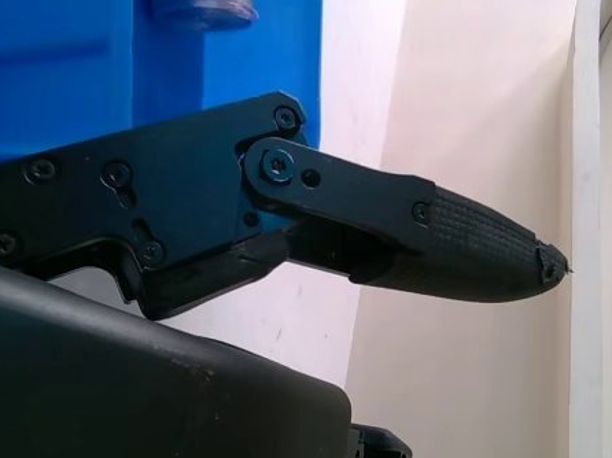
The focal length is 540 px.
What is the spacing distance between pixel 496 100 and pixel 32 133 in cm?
71.9

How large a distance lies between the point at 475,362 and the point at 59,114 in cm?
57.8

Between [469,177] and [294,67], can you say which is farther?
[469,177]

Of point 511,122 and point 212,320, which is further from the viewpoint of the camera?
point 511,122

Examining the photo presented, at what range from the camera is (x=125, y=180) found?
0.079m

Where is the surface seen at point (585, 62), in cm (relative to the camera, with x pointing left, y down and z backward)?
(-33.2, -19.8, -64.1)

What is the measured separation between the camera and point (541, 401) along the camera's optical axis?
1.971 ft

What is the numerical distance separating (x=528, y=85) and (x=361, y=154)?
0.377 m

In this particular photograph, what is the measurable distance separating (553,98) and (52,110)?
73.5 cm

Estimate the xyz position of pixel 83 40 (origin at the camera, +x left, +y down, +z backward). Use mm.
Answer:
(67, -56, -164)

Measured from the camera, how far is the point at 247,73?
0.968ft

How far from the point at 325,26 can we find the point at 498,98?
409 millimetres

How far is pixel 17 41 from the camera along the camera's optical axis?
17.3 cm

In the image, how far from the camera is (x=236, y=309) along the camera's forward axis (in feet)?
1.126

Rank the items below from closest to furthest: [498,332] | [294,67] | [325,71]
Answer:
1. [294,67]
2. [325,71]
3. [498,332]

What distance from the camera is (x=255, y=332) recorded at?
36.4cm

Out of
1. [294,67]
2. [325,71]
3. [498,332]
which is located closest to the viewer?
[294,67]

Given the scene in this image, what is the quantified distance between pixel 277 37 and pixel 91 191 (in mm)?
232

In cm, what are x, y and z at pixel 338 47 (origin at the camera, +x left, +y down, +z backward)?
(-2.9, -16.1, -48.5)

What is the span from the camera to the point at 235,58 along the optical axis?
297 millimetres

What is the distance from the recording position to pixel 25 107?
0.172 metres

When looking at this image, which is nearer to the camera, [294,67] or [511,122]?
[294,67]

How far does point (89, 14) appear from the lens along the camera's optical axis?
6.43 inches
